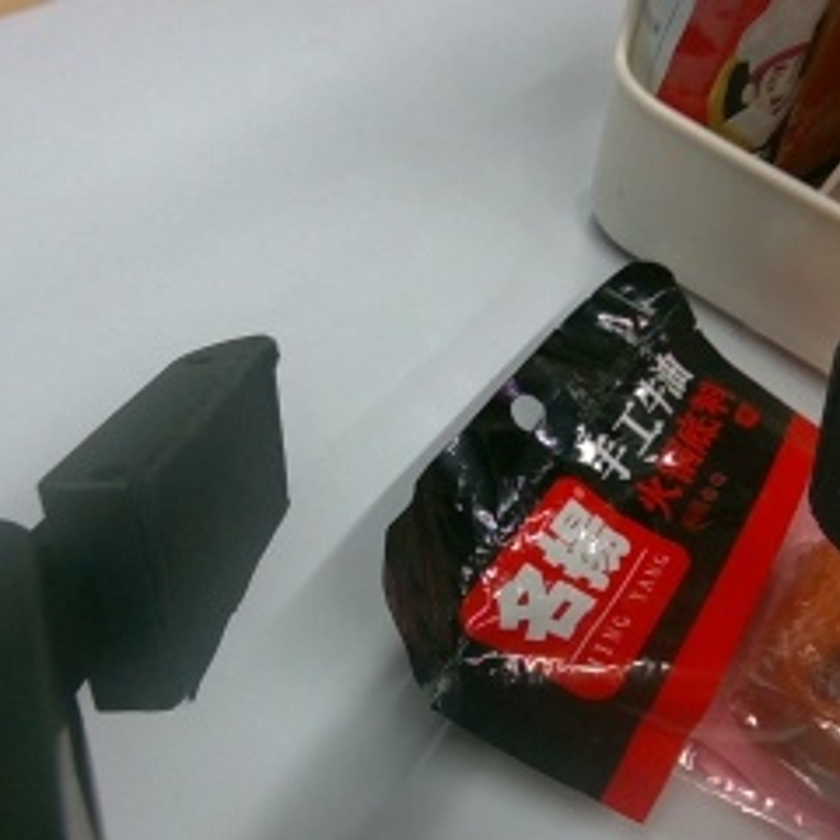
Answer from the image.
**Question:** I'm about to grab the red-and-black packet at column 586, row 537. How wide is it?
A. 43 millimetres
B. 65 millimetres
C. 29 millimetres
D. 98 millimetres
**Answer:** B

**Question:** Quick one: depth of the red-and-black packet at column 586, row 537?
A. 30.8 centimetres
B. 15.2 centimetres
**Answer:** B

